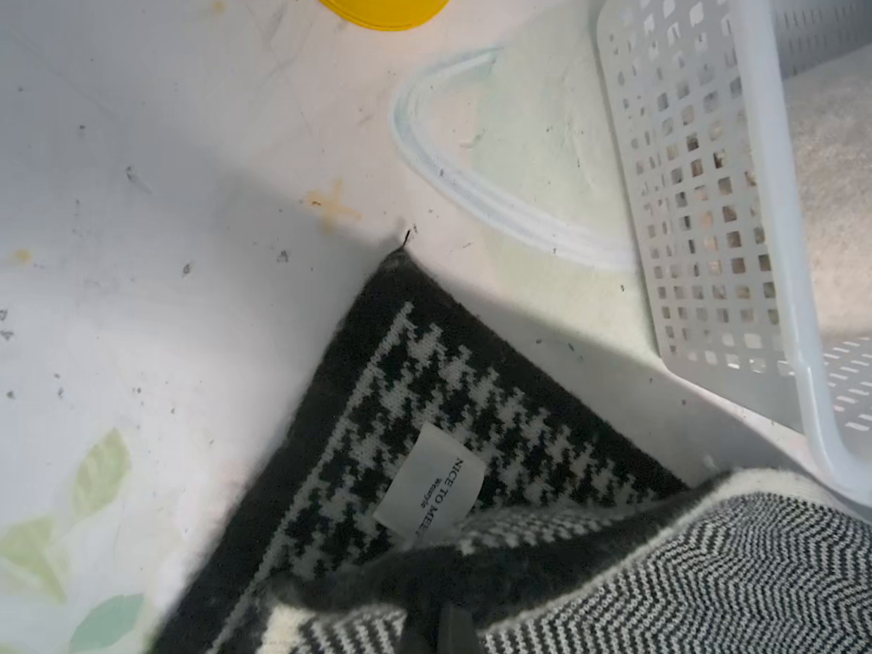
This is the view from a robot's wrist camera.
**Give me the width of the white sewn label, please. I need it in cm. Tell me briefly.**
I'd put it at 4.2 centimetres.

